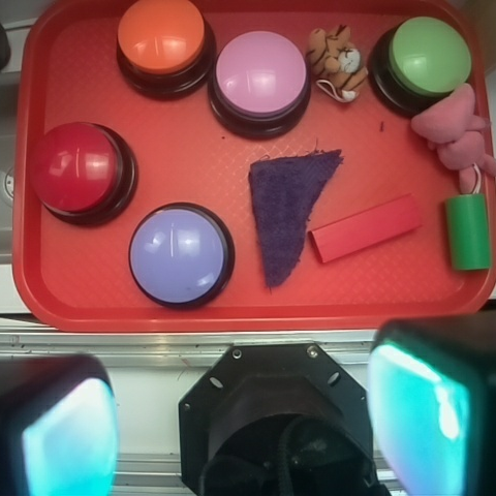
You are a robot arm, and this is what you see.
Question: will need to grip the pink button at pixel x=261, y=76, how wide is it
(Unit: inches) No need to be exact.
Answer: Close to 3in.

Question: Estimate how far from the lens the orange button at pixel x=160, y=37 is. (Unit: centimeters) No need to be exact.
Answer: 27cm.

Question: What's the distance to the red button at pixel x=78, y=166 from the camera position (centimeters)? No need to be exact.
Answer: Roughly 26cm.

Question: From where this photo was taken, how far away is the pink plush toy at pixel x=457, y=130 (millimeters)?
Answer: It's about 258mm away.

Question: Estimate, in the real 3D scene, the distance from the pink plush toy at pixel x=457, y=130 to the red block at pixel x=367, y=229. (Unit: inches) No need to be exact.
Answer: It's about 4in.

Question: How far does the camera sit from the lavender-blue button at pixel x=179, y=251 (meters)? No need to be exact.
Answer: 0.26m or so.

